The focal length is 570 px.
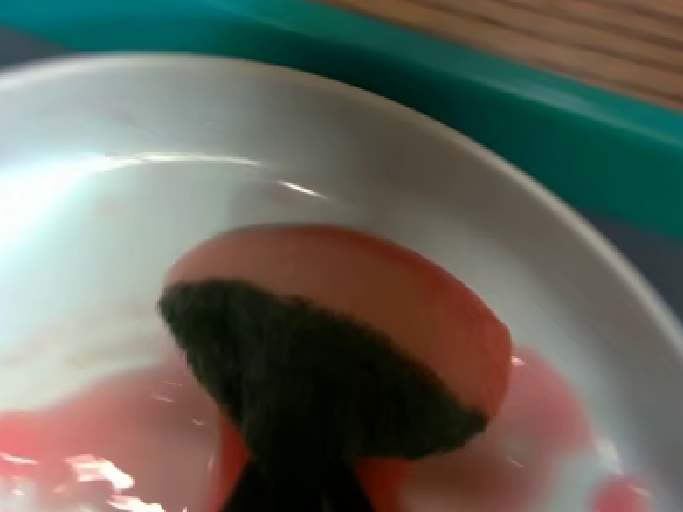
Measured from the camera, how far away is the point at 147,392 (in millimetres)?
104

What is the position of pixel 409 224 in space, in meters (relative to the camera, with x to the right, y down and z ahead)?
(0.011, -0.005, 0.095)

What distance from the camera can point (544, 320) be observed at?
97mm

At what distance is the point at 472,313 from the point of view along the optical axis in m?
0.098

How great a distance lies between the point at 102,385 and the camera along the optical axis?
4.09 inches

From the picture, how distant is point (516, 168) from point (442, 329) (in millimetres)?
30

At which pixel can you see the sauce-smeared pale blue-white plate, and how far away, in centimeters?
(6, 254), 10.0 centimeters

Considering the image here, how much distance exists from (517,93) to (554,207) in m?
0.021

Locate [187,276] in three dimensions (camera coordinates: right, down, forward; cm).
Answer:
(-2.8, 0.4, 10.0)

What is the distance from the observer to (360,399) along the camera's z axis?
0.091m

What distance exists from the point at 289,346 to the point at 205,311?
1.9cm

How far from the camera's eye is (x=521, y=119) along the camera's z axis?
0.324ft

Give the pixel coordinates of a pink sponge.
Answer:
(344, 350)

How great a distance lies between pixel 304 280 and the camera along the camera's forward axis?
9.4 cm

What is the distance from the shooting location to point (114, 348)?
0.103m

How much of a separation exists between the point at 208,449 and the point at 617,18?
10.4 centimetres
